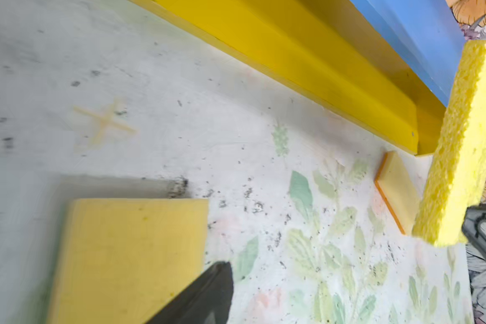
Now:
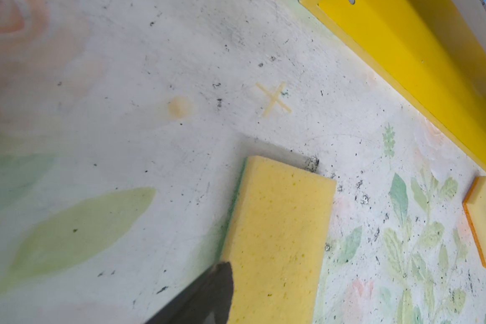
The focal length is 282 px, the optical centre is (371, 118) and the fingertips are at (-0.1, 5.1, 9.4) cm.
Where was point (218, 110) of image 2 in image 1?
[7, 153]
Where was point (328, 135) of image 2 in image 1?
[196, 149]
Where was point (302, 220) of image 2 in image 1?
[164, 256]
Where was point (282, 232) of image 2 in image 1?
[135, 278]
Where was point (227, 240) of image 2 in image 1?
[49, 312]
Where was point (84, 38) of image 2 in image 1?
out of view
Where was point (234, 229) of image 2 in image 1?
[55, 297]
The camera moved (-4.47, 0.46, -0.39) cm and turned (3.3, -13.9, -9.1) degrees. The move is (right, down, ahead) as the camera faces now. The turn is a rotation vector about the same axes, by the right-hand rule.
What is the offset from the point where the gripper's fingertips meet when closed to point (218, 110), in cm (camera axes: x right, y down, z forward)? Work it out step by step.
Same point in image 1: (7, 153)
Lens distortion: small
With the camera's turn undone = (7, 153) rotated by (-3.3, 13.9, 9.1) degrees = (146, 119)
Parallax in x = 146 − 218 = -72 px
Pixels from centre = 146 − 371 = -225 px
Depth = (focal length × move right − pixels from centre × move ahead) ÷ parallax = (282 × (-4.47) − (-225) × (-0.39)) ÷ (-72) = (-1260.54 − 87.75) ÷ (-72) = -1348.29 ÷ (-72) = 18.7 cm
Right of the camera = (x − centre x) × depth ÷ focal length = (218 − 371) × 18.7 ÷ 282 = -10.1 cm
Down from the camera = (y − centre y) × depth ÷ focal length = (110 − 118) × 18.7 ÷ 282 = -0.5 cm
Offset = (right, down, depth) − fingertips = (-10.1, -0.5, 18.7) − (-0.1, 5.1, 9.4) = (-10.0, -5.6, 9.3) cm
Between the fingers? no
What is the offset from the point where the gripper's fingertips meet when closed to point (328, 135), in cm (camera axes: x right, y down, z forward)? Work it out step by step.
Same point in image 1: (196, 149)
Lens distortion: small
With the camera's turn undone = (196, 149) rotated by (-3.3, 13.9, 9.1) degrees = (275, 141)
Parallax in x = 275 − 328 = -53 px
Pixels from centre = 275 − 371 = -96 px
Depth = (focal length × move right − pixels from centre × move ahead) ÷ parallax = (282 × (-4.47) − (-96) × (-0.39)) ÷ (-53) = (-1260.54 − 37.44) ÷ (-53) = -1297.98 ÷ (-53) = 24.5 cm
Right of the camera = (x − centre x) × depth ÷ focal length = (328 − 371) × 24.5 ÷ 282 = -3.7 cm
Down from the camera = (y − centre y) × depth ÷ focal length = (135 − 118) × 24.5 ÷ 282 = 1.5 cm
Offset = (right, down, depth) − fingertips = (-3.7, 1.5, 24.5) − (-0.1, 5.1, 9.4) = (-3.6, -3.6, 15.1) cm
Between the fingers? no
